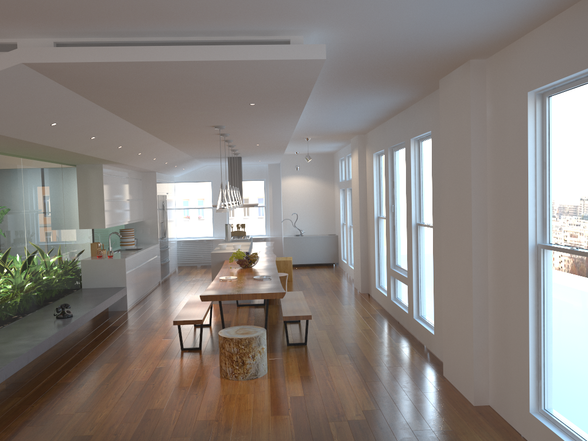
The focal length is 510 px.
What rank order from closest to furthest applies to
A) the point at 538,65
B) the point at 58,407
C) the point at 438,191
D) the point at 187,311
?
the point at 538,65 < the point at 58,407 < the point at 438,191 < the point at 187,311

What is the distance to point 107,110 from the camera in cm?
464

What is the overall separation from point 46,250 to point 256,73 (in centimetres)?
461

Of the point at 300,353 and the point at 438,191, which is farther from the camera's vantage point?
the point at 300,353

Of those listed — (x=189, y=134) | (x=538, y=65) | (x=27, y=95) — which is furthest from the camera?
(x=189, y=134)

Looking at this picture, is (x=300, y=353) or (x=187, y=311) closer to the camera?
(x=300, y=353)

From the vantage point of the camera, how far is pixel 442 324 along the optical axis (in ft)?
16.6

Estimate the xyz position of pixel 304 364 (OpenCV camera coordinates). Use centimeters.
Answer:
(11, 145, 514)

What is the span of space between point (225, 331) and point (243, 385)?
1.91 feet

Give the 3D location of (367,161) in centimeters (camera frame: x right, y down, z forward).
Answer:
(123, -98, 846)

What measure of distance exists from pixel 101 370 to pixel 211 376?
3.86ft

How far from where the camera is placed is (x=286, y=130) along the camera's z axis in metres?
6.41

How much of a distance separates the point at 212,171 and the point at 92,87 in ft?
30.3

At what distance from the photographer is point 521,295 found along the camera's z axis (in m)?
3.48

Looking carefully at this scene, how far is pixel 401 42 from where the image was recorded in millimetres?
3402

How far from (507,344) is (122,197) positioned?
22.7 ft

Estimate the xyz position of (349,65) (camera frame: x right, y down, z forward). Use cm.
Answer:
(44, -121, 397)

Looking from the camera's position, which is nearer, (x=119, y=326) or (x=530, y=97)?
(x=530, y=97)

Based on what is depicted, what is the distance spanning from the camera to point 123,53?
3.02 metres

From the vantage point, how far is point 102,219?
25.6ft

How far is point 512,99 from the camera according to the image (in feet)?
11.5

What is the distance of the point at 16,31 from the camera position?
9.76 ft

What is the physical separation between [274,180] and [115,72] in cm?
966
